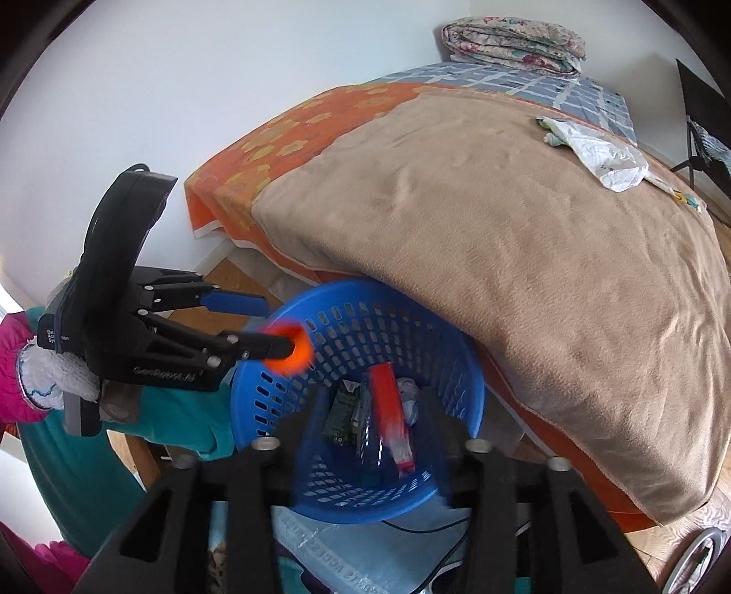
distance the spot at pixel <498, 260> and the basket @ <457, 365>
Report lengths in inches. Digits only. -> 5
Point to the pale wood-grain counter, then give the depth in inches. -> pale wood-grain counter not visible
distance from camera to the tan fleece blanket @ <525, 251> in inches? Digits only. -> 8
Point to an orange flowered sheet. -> <283, 136>
